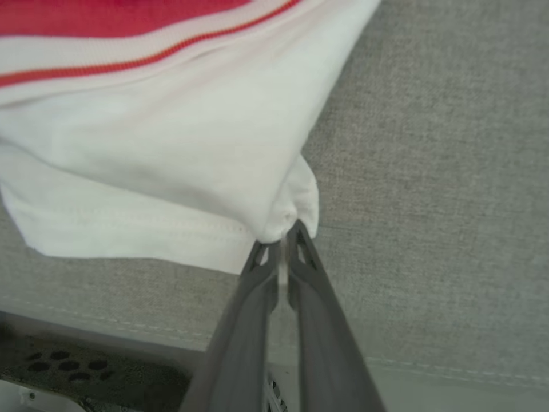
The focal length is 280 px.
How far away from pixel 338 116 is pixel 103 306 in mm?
111

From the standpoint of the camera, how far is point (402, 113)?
0.285 feet

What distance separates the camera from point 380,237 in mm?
92

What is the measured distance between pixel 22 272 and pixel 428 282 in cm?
15.3

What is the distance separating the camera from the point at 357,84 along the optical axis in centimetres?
8.7

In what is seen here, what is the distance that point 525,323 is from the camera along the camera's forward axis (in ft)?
0.32

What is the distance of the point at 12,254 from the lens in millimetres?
107

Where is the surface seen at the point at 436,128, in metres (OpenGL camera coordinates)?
(0.050, 0.024, -0.087)

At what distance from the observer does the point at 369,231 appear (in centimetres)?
9.2

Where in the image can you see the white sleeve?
[180, 171]

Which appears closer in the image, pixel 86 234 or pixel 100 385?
pixel 86 234

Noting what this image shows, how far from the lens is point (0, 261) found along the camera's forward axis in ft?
0.36

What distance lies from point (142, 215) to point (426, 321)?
10.6cm

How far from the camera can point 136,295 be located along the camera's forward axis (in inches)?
4.07

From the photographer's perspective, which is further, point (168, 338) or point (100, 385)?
point (100, 385)

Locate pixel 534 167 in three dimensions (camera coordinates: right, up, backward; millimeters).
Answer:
(82, 12, -87)

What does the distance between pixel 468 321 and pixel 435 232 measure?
0.118 ft

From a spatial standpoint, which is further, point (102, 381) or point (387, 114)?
point (102, 381)
